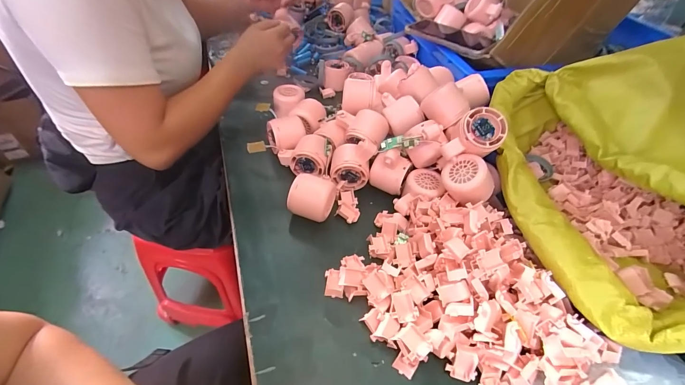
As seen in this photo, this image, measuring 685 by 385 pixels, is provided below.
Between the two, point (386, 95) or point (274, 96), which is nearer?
point (386, 95)

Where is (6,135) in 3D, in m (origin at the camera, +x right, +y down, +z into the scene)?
(-1.443, -0.246, 1.371)

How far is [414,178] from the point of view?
1.517ft

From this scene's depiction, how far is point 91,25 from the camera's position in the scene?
39.2 cm

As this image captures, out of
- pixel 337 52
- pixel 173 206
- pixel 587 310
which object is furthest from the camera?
pixel 337 52

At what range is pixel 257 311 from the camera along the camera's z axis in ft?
1.163

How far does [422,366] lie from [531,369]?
0.339 ft

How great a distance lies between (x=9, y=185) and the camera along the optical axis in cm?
140.1

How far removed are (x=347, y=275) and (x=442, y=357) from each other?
12.8cm

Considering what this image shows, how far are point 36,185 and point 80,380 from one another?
167.1 centimetres

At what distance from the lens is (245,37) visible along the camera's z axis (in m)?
0.534

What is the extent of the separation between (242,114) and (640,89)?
25.33 inches

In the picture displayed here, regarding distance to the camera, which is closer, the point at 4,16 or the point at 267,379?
the point at 267,379

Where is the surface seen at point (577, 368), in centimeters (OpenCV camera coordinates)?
(21.8, 16.3, 29.5)

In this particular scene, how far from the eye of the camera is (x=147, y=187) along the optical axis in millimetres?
590

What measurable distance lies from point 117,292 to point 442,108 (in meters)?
1.256

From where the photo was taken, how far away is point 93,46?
1.299 feet

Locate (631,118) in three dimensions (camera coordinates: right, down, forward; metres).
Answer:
(0.421, -0.108, 0.466)

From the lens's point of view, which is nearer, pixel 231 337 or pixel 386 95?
pixel 231 337

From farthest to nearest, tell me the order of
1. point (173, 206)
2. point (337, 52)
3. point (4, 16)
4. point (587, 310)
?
point (337, 52) > point (173, 206) > point (4, 16) > point (587, 310)

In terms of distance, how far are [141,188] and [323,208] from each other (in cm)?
38.0

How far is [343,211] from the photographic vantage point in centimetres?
45.8

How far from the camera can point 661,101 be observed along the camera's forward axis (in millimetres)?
444
